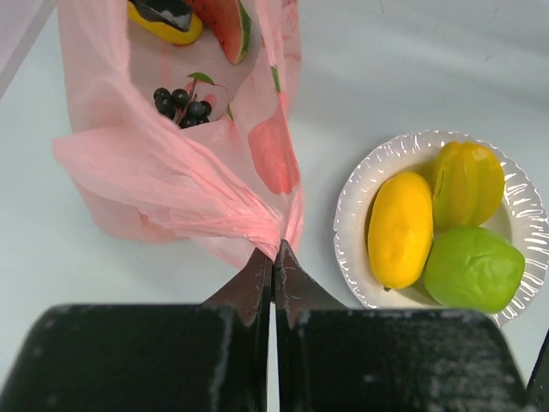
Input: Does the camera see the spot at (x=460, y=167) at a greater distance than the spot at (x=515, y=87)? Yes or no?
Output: No
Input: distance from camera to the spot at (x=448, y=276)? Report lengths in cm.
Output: 27.6 centimeters from the camera.
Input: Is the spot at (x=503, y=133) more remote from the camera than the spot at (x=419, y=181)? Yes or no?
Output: Yes
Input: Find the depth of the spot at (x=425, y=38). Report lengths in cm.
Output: It's about 38.8 centimeters away.
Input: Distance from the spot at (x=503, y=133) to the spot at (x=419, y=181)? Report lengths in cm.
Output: That's roughly 14.0 centimeters.
